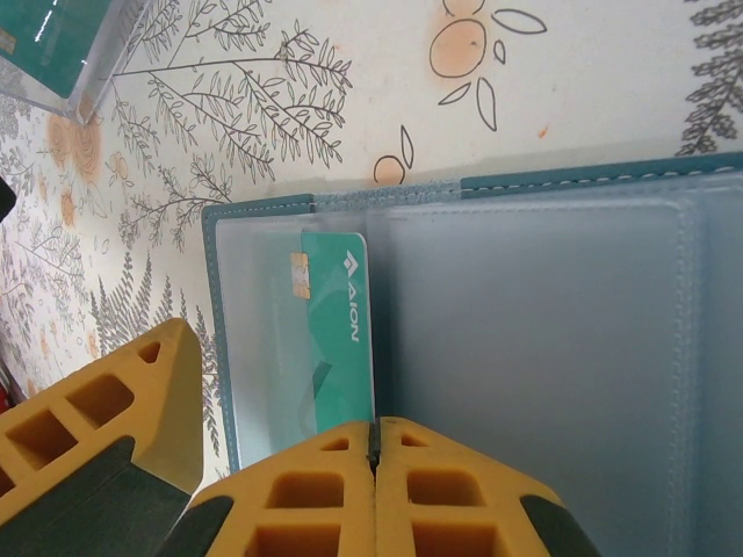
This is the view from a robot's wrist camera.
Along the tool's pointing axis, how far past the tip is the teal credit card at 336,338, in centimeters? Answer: 2.1
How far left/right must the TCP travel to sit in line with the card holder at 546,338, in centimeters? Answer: right by 3.1
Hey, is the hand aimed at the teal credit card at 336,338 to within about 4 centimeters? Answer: yes
